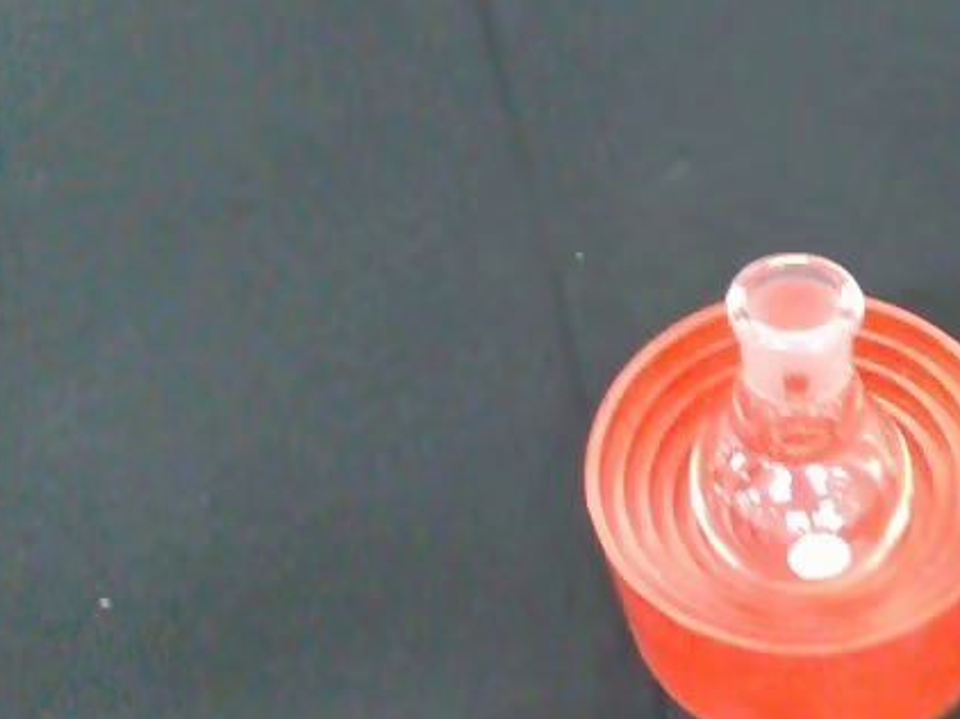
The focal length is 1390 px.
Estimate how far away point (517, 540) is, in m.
0.359
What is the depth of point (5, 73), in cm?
50.2
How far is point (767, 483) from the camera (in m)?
0.293
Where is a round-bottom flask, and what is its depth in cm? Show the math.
Pixel: (801, 465)
Opposite edges: (800, 255), (800, 581)
Span in pixels = 581 - 255 = 326 px
Actual span ≈ 7.0 cm
Depth = focal length × actual span / span in pixels = 1390 × 7.0 / 326 = 29.8 cm
